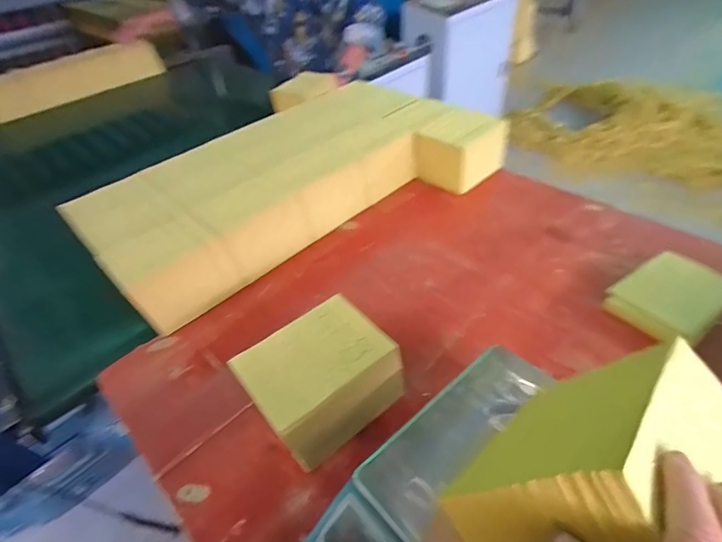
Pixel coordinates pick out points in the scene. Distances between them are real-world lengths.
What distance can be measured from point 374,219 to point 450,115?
33.9 centimetres

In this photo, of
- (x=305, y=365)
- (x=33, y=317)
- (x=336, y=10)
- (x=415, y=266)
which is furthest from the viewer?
(x=336, y=10)

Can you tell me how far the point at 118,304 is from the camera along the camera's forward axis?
39.60 inches

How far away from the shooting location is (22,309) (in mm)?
962

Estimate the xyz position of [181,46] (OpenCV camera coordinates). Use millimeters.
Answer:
(-846, -1058, 1916)

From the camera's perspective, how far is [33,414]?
1.942 ft

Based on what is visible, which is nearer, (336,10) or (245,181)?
(245,181)

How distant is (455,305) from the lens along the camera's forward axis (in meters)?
0.668

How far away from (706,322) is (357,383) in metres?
0.503

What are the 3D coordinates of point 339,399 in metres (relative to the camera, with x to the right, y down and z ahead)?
(-0.024, 0.140, 0.446)

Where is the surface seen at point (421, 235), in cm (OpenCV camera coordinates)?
(11.8, -7.0, 79.5)

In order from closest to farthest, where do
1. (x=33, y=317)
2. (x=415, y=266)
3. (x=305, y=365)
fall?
(x=305, y=365) < (x=415, y=266) < (x=33, y=317)

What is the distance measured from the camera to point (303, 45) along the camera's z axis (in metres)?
1.546

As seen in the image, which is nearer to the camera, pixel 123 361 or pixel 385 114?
pixel 123 361

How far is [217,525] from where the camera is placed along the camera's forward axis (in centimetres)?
45.9

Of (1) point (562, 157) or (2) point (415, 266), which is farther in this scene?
(1) point (562, 157)

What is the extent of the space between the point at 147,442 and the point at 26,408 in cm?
22.4

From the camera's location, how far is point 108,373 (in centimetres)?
60.5

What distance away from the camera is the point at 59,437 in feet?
3.283

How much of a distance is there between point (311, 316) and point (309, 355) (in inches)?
2.18

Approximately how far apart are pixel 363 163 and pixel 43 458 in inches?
41.40

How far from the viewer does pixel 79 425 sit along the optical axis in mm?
1016

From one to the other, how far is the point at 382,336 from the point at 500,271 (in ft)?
1.085
